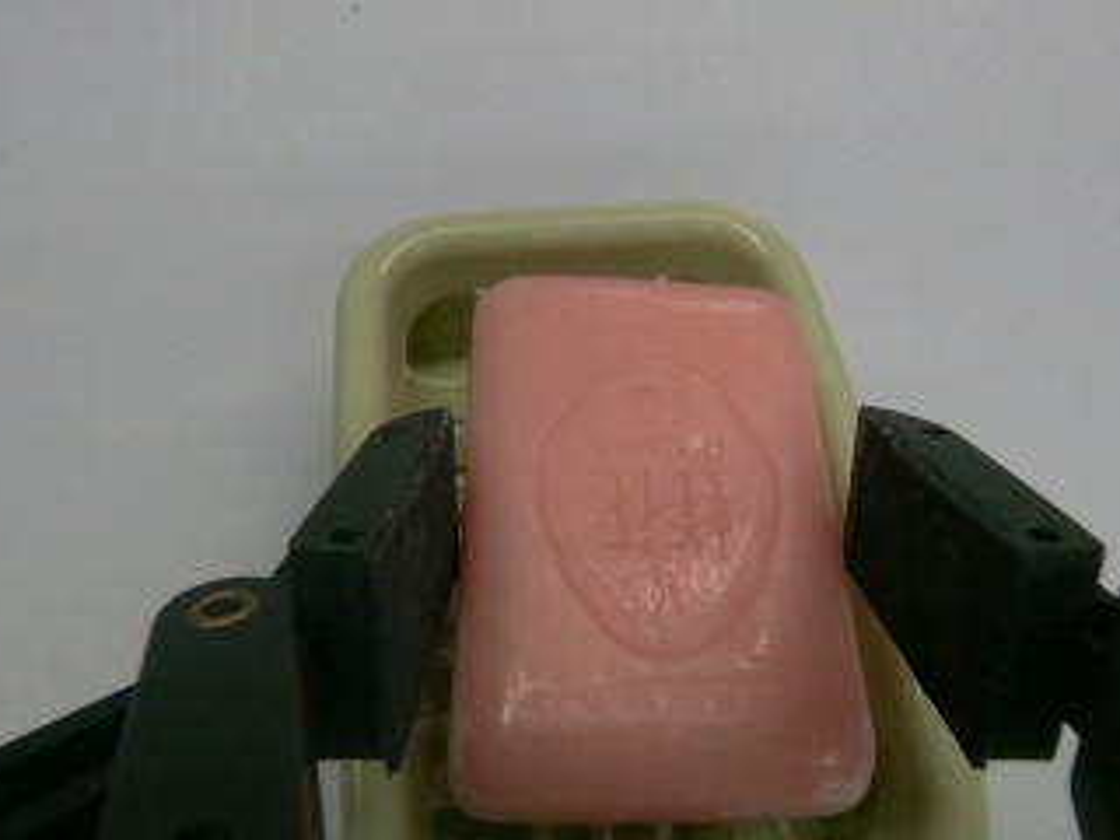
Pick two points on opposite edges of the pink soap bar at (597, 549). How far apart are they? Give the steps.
Actual span ≈ 4.4 cm
Endpoints: (463, 549), (841, 549)
Apparent span = 841 − 463 = 378 px
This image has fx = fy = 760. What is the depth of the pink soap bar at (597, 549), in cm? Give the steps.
Distance from the camera = focal length × actual span / apparent span = 760 × 4.4 / 378 = 8.8 cm
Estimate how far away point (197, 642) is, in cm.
6.1
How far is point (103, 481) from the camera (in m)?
0.143
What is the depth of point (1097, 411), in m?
0.168
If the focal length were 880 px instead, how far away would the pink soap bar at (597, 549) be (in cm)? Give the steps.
Distance from the camera = focal length × actual span / apparent span = 880 × 4.4 / 378 = 10.2 cm
